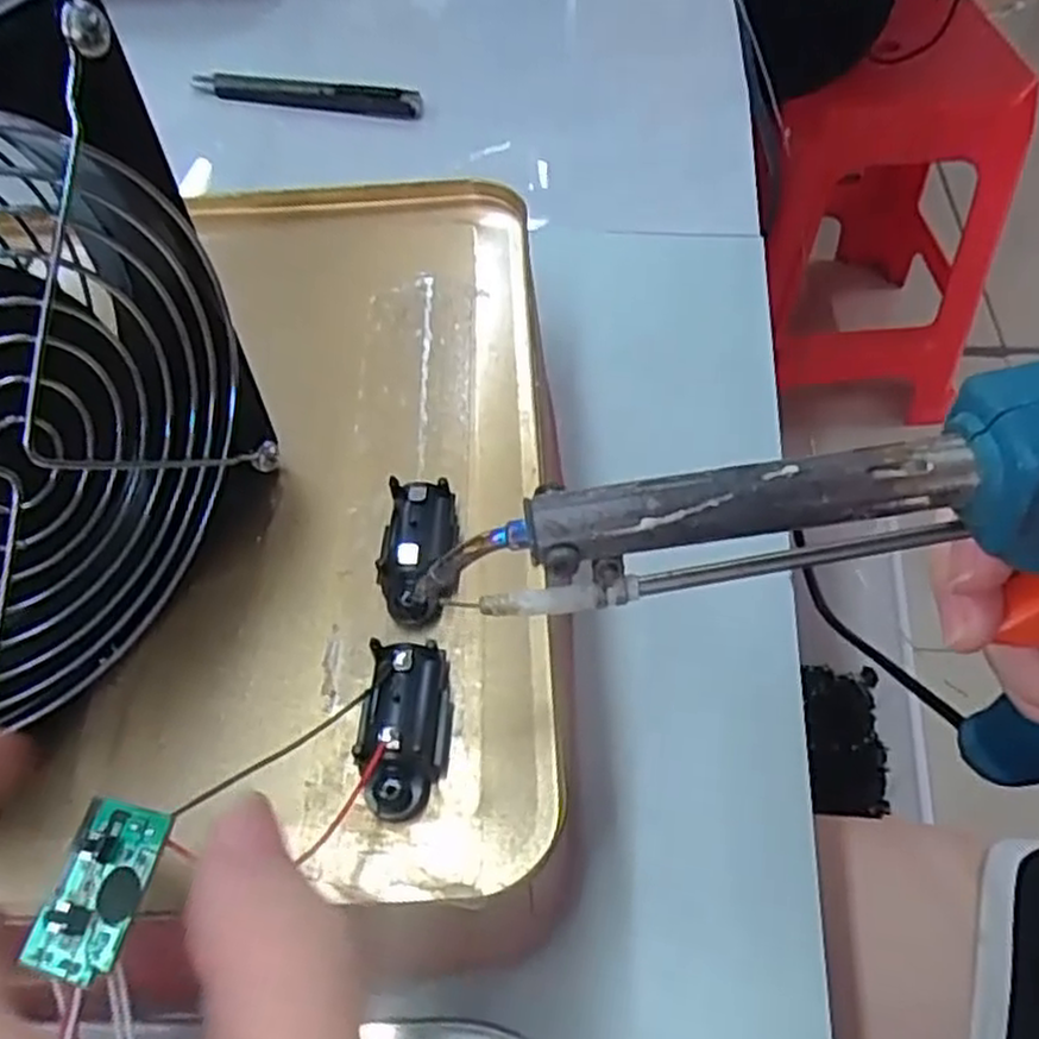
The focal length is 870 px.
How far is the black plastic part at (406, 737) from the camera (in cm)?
18.1
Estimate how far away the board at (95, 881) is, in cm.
15.4
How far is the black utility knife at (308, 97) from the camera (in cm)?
47.0
